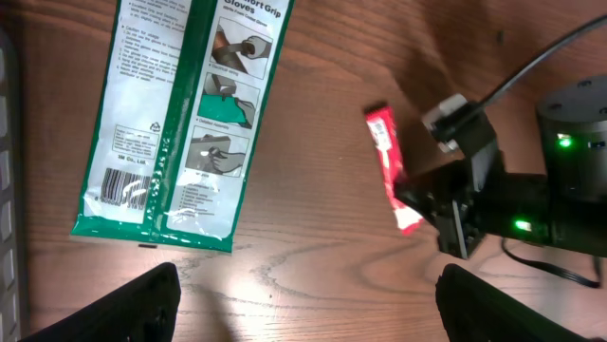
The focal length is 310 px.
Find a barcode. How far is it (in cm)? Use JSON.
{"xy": [125, 185], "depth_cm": 26.5}
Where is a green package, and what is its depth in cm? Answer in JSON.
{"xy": [194, 48], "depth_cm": 25.9}
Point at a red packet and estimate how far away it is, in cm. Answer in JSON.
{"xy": [380, 118], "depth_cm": 33.8}
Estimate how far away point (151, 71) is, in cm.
25.4
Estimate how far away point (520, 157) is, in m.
0.42
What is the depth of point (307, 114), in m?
0.32
